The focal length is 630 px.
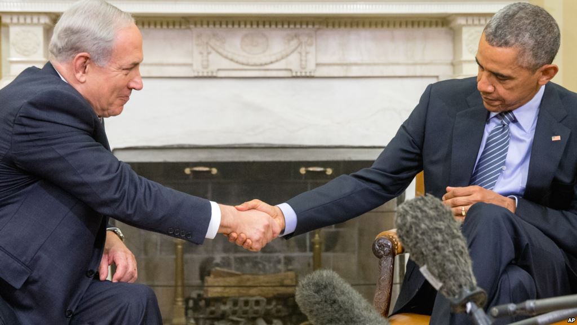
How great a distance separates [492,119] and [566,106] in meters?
0.22

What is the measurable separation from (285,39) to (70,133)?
212 cm

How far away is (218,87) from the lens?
3596 millimetres

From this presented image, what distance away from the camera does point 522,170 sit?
1.93 m

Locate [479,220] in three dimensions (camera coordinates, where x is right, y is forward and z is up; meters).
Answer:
(0.46, 1.53, -0.14)

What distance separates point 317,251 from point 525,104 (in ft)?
5.99

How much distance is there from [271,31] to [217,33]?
30 cm

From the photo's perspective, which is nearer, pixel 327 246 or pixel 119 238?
pixel 119 238

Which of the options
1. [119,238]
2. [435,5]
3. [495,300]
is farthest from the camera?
[435,5]

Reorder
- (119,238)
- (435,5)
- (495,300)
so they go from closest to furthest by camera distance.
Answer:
(495,300) → (119,238) → (435,5)

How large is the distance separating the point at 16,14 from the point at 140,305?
2306mm

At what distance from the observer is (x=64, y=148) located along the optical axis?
160cm

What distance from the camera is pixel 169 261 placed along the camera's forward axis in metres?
3.59

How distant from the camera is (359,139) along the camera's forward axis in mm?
3633

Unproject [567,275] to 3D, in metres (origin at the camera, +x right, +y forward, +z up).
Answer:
(0.77, 1.76, -0.31)

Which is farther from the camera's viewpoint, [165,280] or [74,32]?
[165,280]

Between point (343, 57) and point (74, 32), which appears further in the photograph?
point (343, 57)

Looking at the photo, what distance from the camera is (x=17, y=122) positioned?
1.58 meters

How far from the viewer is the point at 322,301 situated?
24.9 inches

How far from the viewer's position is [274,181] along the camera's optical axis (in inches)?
138

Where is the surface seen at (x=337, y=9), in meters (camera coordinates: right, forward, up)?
(0.27, 3.43, 0.82)

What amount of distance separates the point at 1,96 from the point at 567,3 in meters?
3.03

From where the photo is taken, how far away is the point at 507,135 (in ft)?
6.44
